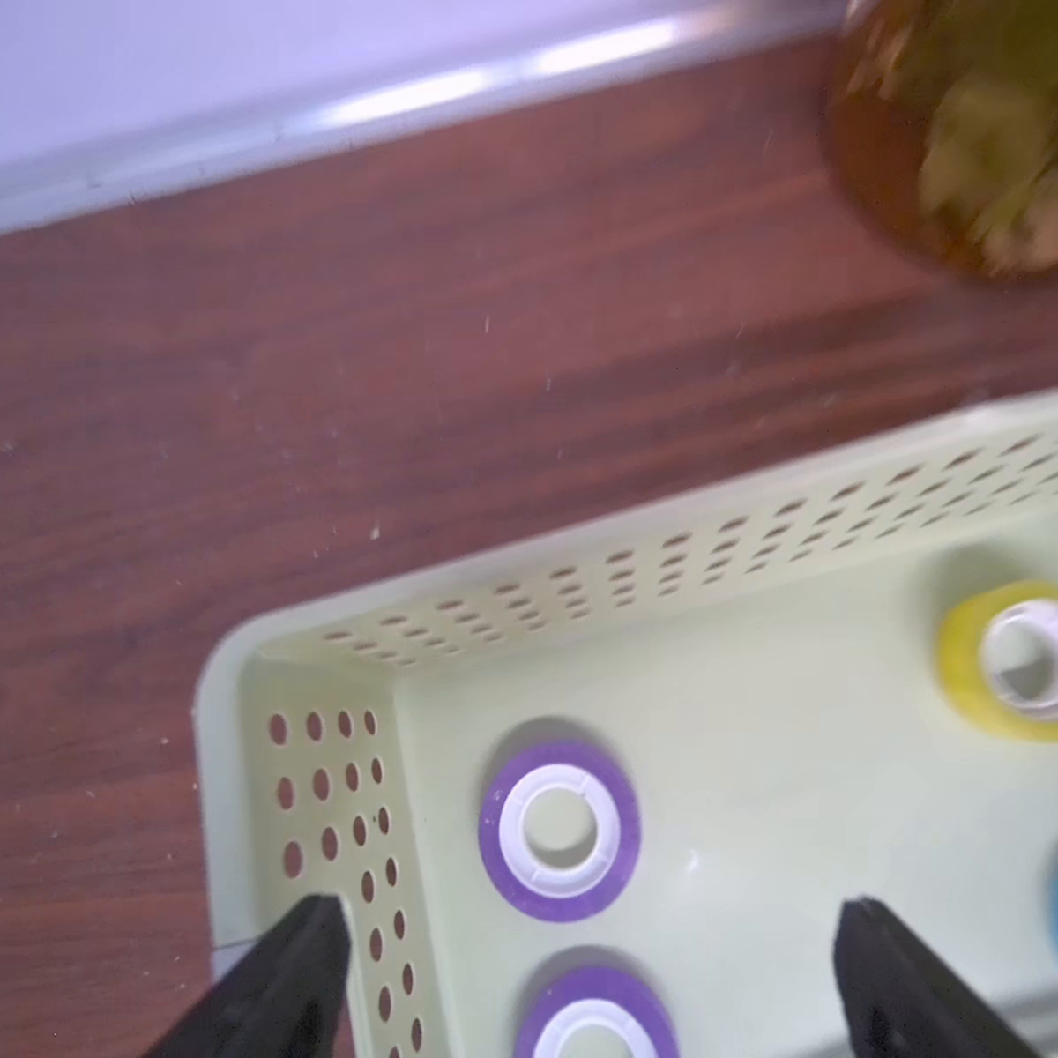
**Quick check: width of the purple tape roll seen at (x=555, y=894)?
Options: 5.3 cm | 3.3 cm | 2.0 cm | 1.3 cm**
5.3 cm

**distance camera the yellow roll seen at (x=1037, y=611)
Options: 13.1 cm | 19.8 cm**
19.8 cm

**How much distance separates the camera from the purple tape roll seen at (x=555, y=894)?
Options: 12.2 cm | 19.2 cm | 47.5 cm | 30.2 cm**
19.2 cm

